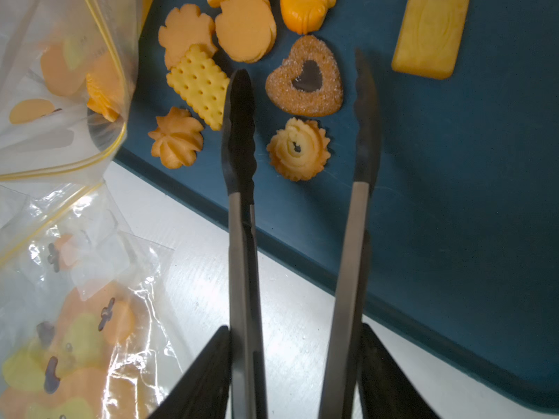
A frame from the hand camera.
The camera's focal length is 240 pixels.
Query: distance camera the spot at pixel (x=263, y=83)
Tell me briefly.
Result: About 0.172 m.
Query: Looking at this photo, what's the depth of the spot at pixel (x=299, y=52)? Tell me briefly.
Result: About 0.158 m from the camera.
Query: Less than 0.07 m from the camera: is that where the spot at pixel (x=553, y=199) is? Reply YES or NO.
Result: NO.
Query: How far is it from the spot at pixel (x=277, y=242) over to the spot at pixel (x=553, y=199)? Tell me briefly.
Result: 0.171 m or so.
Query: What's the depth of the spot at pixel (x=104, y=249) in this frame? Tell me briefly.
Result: Looks like 0.201 m.
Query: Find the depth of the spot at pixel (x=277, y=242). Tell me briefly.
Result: It's roughly 0.168 m from the lens.
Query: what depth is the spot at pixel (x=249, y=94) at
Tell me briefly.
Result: It's roughly 0.164 m from the lens.
